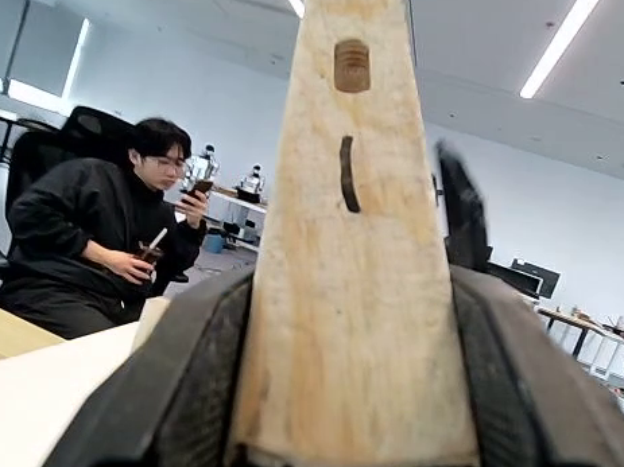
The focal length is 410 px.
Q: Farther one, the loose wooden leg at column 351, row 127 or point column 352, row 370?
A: The loose wooden leg at column 351, row 127.
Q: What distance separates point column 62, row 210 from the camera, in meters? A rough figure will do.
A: Estimated at 1.18 m.
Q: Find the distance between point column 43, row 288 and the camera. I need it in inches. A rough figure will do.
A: Point column 43, row 288 sits about 45 in away.
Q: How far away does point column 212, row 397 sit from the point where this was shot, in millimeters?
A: The depth is 68 mm.
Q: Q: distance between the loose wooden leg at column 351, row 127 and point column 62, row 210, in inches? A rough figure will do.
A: Close to 50 in.
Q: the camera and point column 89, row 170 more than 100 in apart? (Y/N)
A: N
